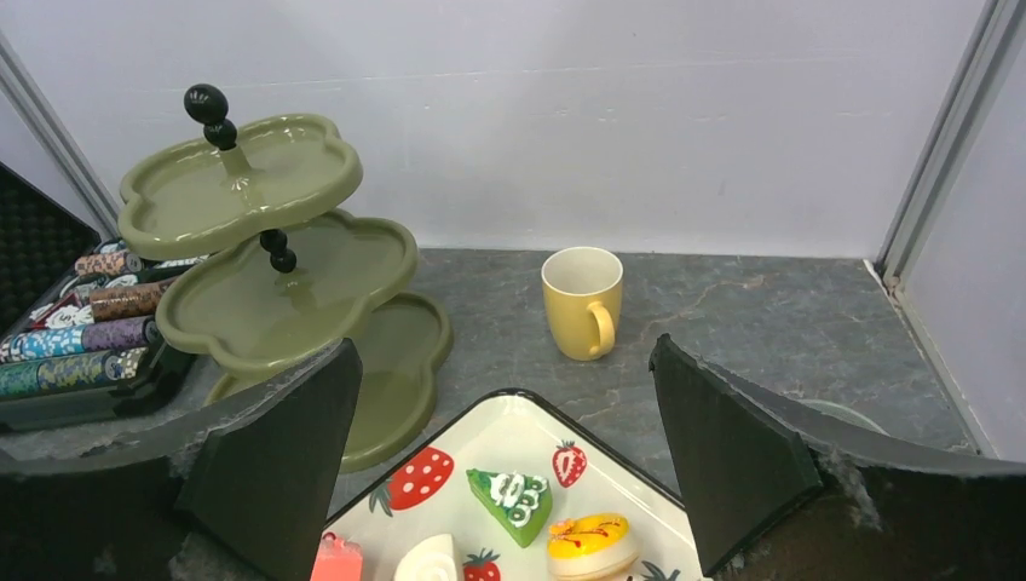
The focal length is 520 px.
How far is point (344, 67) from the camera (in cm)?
65.5
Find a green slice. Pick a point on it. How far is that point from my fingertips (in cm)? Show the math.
Where the fingertips would meet: at (505, 351), depth ≈ 15.0 cm
Green slice: at (514, 495), depth ≈ 40.8 cm
Ahead = object depth - fingertip depth = 40.8 - 15.0 = 25.8 cm
Right of the fingertips ≈ 0.5 cm
Down from the fingertips ≈ 14.2 cm
Distance = √(ahead² + right² + down²) = √(25.8² + 0.5² + 14.2²) = 29.5 cm
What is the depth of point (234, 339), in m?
0.449
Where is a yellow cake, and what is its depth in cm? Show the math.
Position in the image: (593, 544)
Edges: (549, 556), (635, 539)
Size in pixels = √((635 - 549)² + (556 - 539)²) = 88 px
Actual size ≈ 6.0 cm
Depth = focal length × actual size / size in pixels = 520 × 6.0 / 88 = 35.5 cm
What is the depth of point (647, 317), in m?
0.603
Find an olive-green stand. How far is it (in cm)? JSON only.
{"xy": [236, 194], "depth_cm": 41.2}
